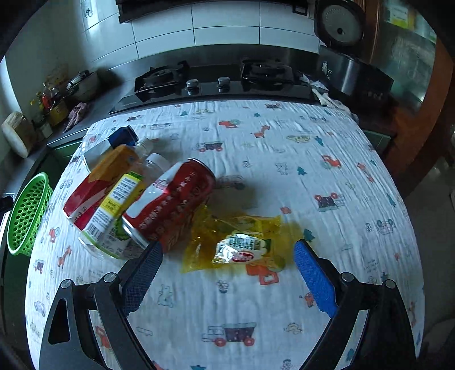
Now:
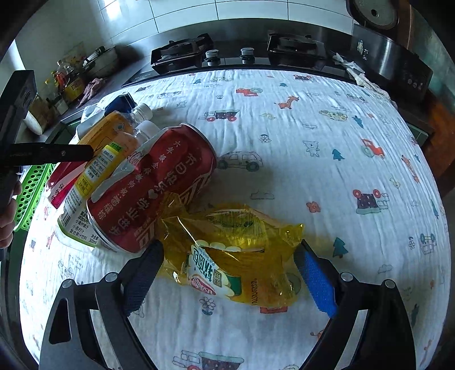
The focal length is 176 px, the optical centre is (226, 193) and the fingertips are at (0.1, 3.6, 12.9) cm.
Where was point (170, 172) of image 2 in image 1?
[189, 193]
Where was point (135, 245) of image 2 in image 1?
[166, 247]
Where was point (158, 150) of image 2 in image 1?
[178, 179]
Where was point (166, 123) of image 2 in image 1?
[165, 153]
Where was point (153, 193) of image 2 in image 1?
[180, 208]
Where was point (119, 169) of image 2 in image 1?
[147, 192]
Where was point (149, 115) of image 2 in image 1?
[151, 147]
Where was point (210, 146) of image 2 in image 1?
[212, 174]
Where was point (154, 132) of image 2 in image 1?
[164, 163]
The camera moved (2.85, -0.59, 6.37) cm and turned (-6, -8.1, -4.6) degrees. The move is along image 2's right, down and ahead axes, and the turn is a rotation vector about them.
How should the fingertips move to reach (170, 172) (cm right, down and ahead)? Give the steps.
Same point in image 1: (189, 193)
Lens distortion: small
With the camera's turn undone = (189, 193) rotated by (6, 8.1, 4.6) degrees = (215, 173)
Parallax in x = 215 - 170 = 45 px
Pixels from centre = 215 - 226 = -11 px
Depth = (focal length * move right - pixels from centre * move ahead) / parallax = (176 * 2.85 - (-11) * 6.37) / 45 = (501.6 - (-70.07)) / 45 = 571.67 / 45 = 12.7 cm
Right of the camera: about -4.2 cm
Down from the camera: about -1.6 cm
Offset = (right, down, depth) - fingertips = (-4.2, -1.6, 12.7) - (0.1, 3.6, 12.9) = (-4.3, -5.2, -0.2) cm
If I closed now, would that point be between the fingertips? no
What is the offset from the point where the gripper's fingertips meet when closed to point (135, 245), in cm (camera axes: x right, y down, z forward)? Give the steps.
Same point in image 1: (166, 247)
Lens distortion: too large to triangulate
Depth: about 11.5 cm
Right of the camera: about -6.8 cm
Down from the camera: about 3.9 cm
Offset = (right, down, depth) - fingertips = (-6.8, 3.9, 11.5) - (0.1, 3.6, 12.9) = (-6.9, 0.3, -1.4) cm
If I closed now, would that point be between the fingertips? no
